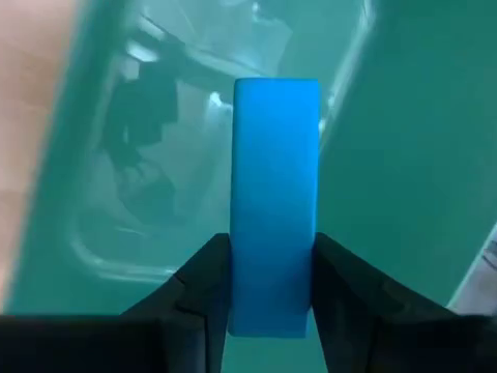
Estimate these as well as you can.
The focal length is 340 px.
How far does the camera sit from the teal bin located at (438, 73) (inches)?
~7.3 inches.
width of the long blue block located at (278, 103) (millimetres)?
~24 millimetres.
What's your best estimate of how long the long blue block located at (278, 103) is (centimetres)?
~7.2 centimetres.
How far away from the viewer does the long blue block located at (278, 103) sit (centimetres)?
~9.5 centimetres.
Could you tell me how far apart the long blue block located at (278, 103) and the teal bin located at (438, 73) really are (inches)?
~5.5 inches.
